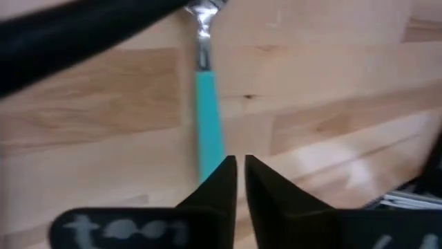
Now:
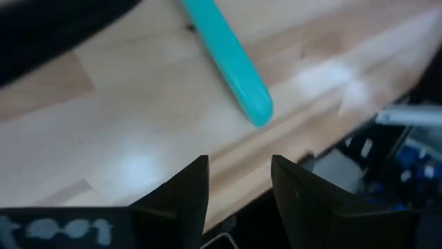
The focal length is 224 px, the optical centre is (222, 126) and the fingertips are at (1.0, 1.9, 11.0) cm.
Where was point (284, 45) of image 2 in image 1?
[304, 120]
